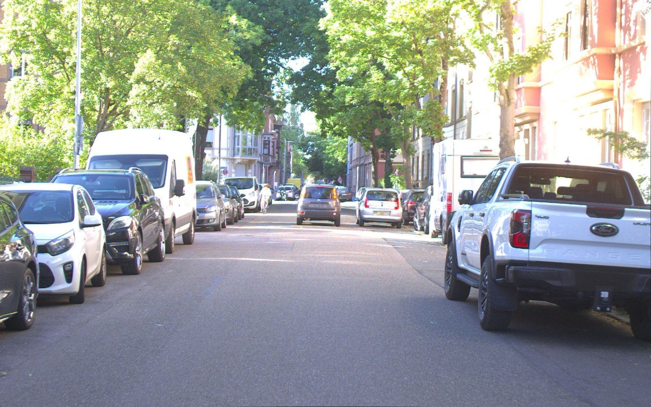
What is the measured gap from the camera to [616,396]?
8647mm

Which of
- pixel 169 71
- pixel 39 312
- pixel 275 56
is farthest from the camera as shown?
pixel 275 56

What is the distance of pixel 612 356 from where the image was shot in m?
10.9

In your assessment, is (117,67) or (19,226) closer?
(19,226)

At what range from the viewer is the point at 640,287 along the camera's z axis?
439 inches

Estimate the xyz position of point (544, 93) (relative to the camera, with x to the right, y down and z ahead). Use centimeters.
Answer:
(746, -357, 3931)

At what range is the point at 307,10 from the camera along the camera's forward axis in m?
70.4

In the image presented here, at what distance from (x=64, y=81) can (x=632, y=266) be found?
3308cm

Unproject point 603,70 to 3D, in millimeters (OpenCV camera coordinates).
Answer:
(7226, -3305, 29971)

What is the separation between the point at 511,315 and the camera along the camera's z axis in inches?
469

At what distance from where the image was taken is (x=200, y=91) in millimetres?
38477

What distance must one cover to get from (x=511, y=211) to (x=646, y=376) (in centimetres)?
256

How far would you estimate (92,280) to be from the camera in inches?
560

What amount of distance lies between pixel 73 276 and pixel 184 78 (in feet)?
81.9

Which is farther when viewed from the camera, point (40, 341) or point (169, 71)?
point (169, 71)

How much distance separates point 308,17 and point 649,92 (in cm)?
4484

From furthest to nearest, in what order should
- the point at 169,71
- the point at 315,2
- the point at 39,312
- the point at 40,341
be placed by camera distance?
1. the point at 315,2
2. the point at 169,71
3. the point at 39,312
4. the point at 40,341

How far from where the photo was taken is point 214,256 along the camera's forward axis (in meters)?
23.1

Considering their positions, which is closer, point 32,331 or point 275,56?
point 32,331

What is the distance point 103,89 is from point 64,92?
1909 mm

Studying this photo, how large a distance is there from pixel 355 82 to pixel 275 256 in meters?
48.4

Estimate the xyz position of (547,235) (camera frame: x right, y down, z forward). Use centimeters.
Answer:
(215, 35, 1112)

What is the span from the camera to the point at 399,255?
2552cm
